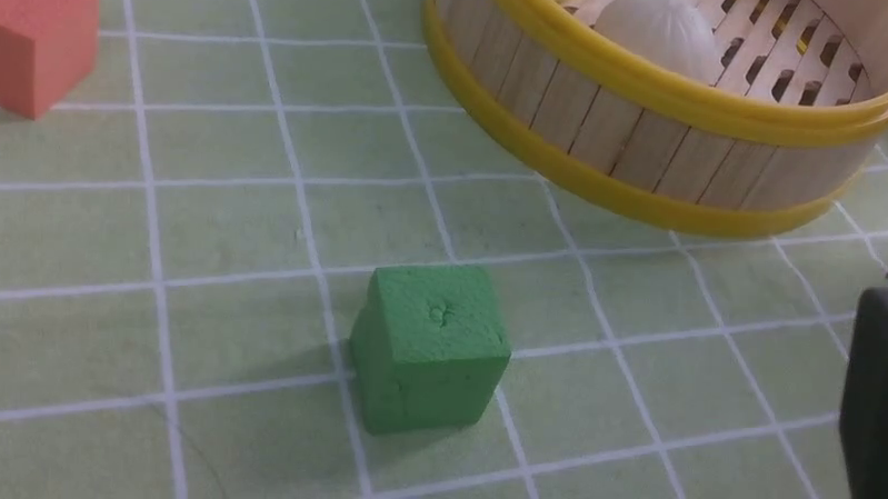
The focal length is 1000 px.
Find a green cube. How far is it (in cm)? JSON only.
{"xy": [429, 345], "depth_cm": 27.4}
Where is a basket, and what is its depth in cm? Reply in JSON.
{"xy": [726, 158], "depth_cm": 37.4}
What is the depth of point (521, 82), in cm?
38.2
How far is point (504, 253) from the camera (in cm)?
35.5
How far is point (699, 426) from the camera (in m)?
0.327
